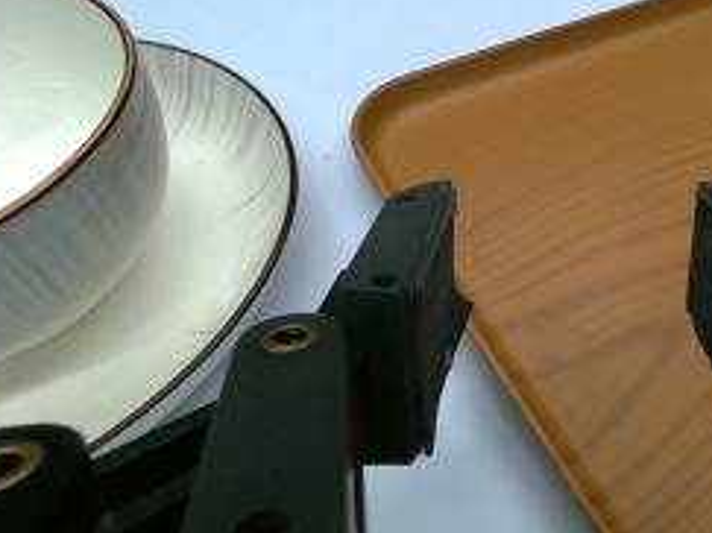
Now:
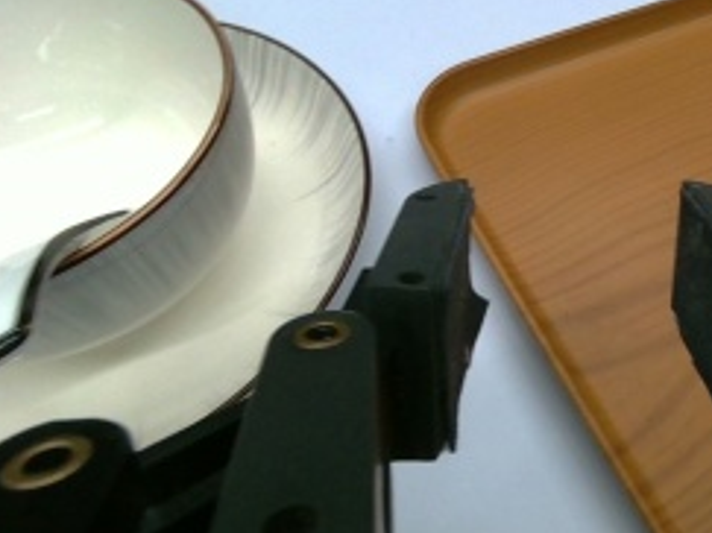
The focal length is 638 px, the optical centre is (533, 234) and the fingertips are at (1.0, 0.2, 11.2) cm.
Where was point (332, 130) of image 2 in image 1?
[260, 143]
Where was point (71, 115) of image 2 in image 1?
out of view
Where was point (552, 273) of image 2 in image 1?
[496, 279]
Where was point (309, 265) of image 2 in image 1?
[231, 281]
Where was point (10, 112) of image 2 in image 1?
out of view
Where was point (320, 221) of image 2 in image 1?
[245, 236]
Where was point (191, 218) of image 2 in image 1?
[84, 219]
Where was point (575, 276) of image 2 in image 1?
[521, 281]
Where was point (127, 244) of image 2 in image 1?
[0, 241]
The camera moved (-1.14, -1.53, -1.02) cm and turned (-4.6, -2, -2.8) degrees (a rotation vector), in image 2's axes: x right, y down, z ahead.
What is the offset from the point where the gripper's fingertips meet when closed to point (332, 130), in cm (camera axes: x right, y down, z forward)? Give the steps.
In image 1: (260, 143)
Lens distortion: small
Without the rotation = (260, 143) rotated by (4.6, 2, 2.8) degrees = (288, 79)
Shift in y = 79 − 130 = -51 px
Pixels from centre = 79 − 234 = -155 px
Depth = (focal length × move down − pixels from centre × move ahead) ÷ shift = (638 × (-1.53) − (-155) × (-1.02)) ÷ (-51) = (-976.14 − 158.1) ÷ (-51) = -1134.24 ÷ (-51) = 22.2 cm
Right of the camera = (x − centre x) × depth ÷ focal length = (332 − 533) × 22.2 ÷ 638 = -7.0 cm
Down from the camera = (y − centre y) × depth ÷ focal length = (130 − 234) × 22.2 ÷ 638 = -3.6 cm
Offset = (right, down, depth) − fingertips = (-7.0, -3.6, 22.2) − (1.0, 0.2, 11.2) = (-8.0, -3.8, 11.0) cm
Is that point where the fingertips would close? no
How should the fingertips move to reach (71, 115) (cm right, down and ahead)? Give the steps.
In image 1: out of view, so can't triangulate
Depth ≈ 19.5 cm
Right of the camera ≈ -14.3 cm
Down from the camera ≈ -3.7 cm
Offset = (right, down, depth) − fingertips = (-14.3, -3.7, 19.5) − (1.0, 0.2, 11.2) = (-15.3, -3.9, 8.3) cm
Is that point where the fingertips would close? no
